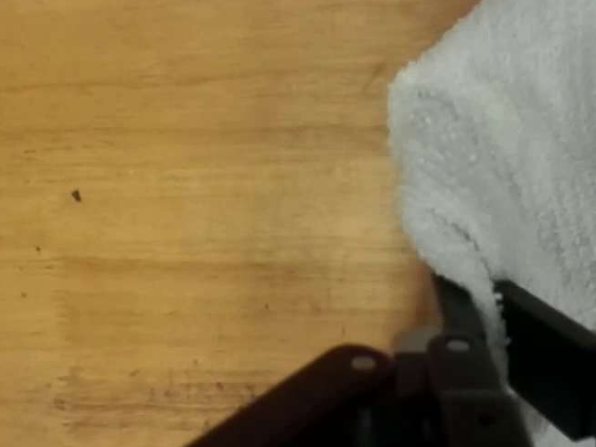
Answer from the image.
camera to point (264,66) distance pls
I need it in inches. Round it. 9 in
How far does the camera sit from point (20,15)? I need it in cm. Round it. 26 cm
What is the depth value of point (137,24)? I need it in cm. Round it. 25 cm
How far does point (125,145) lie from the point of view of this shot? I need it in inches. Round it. 10 in
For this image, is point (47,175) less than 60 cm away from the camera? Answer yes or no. yes
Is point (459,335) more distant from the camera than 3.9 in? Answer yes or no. yes
